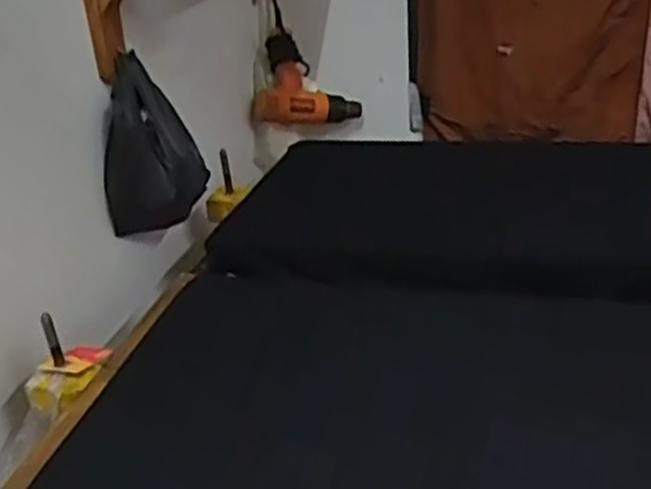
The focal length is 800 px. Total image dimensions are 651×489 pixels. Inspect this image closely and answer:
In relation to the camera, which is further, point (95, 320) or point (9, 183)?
point (95, 320)

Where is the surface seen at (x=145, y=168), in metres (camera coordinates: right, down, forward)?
(-0.247, -0.104, 1.107)

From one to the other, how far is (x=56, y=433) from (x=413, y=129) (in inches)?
39.84

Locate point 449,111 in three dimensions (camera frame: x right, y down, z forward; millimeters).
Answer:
(249, -267, 1614)

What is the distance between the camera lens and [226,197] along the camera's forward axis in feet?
4.151

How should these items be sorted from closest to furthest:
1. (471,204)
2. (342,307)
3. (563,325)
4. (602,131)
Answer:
(563,325) → (342,307) → (471,204) → (602,131)

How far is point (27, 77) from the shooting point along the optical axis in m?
1.075

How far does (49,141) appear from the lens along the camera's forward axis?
1116 mm

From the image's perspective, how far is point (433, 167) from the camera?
120.1cm

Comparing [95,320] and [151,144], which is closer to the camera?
[151,144]

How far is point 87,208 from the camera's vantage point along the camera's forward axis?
1.167 meters

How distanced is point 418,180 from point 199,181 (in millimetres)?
321

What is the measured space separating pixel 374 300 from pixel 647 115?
830 millimetres

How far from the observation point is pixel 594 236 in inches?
44.76

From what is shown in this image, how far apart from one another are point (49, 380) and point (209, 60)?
2.719 ft

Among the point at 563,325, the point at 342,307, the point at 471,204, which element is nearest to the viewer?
the point at 563,325

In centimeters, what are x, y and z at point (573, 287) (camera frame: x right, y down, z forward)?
(28.3, 4.9, 91.9)

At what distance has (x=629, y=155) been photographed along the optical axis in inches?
45.83

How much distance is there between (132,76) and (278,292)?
353 mm

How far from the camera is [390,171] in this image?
121.2cm

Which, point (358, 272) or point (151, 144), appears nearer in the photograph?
point (358, 272)

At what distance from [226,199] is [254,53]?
0.403m

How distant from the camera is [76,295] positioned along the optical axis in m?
1.204
